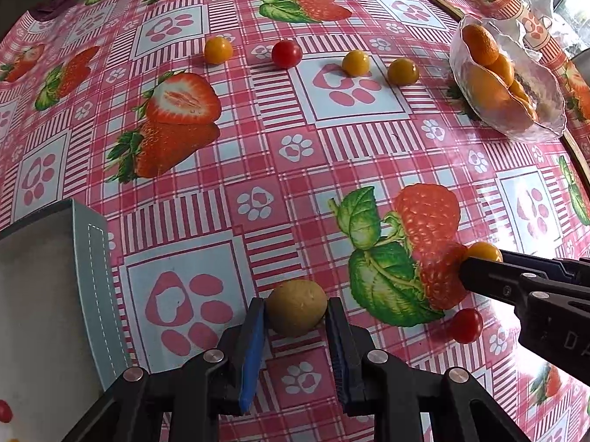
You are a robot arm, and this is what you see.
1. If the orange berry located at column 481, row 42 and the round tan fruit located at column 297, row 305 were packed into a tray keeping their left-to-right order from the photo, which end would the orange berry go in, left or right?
right
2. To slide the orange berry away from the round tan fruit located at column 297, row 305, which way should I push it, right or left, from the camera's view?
right
